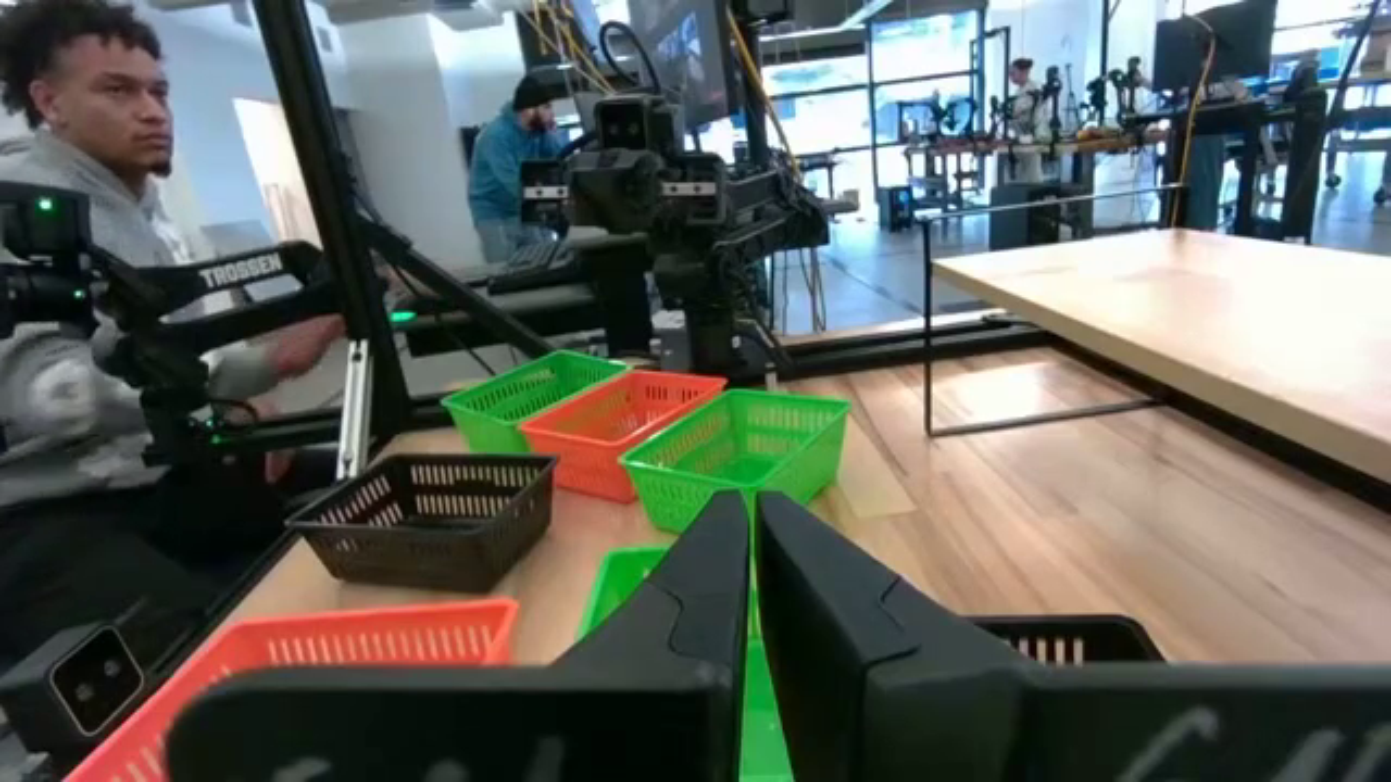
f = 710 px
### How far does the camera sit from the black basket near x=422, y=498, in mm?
It's roughly 557 millimetres from the lens.

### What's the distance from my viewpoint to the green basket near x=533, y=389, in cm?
About 71.2 centimetres from the camera.

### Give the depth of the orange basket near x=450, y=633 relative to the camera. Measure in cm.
Roughly 33.6 centimetres.

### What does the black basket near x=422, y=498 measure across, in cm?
Approximately 17.0 centimetres.

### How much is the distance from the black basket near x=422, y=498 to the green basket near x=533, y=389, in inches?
Straight line: 7.3 inches.

